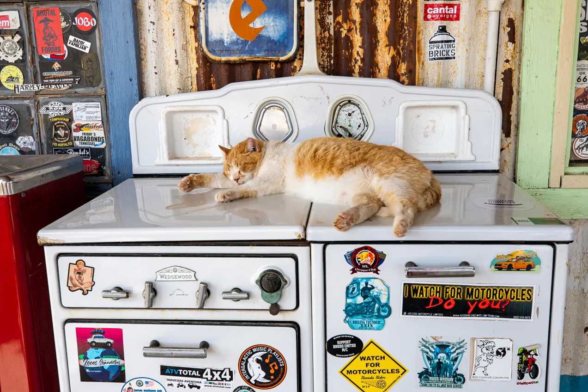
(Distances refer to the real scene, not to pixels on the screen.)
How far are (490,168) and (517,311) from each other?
2.79ft

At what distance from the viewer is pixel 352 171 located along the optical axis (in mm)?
1533

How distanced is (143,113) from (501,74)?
5.11 feet

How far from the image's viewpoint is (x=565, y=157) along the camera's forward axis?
6.14 feet

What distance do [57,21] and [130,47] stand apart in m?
0.34

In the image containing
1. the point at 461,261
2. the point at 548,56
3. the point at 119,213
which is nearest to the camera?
the point at 461,261

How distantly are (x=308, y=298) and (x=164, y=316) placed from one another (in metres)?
0.42

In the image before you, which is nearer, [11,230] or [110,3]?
[11,230]

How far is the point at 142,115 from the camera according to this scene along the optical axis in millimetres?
1926

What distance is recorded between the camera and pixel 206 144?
6.44 feet

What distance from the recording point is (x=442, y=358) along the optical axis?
118 cm

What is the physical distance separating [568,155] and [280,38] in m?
1.34

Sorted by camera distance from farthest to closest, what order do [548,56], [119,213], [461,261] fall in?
[548,56] > [119,213] > [461,261]

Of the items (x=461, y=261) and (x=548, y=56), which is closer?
(x=461, y=261)

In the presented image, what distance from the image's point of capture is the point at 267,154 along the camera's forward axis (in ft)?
5.82

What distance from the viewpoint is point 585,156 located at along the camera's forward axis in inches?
75.5

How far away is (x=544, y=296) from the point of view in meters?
1.13

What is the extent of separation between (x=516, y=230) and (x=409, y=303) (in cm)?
34

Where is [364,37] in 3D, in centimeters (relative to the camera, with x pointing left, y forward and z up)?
(-30, 189, 68)

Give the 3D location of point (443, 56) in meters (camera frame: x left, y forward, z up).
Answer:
(-0.65, 1.89, 0.60)

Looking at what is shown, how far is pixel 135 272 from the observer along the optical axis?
1.23 metres

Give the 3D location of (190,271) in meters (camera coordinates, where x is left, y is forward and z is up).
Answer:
(0.29, 1.22, -0.21)

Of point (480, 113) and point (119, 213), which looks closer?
point (119, 213)
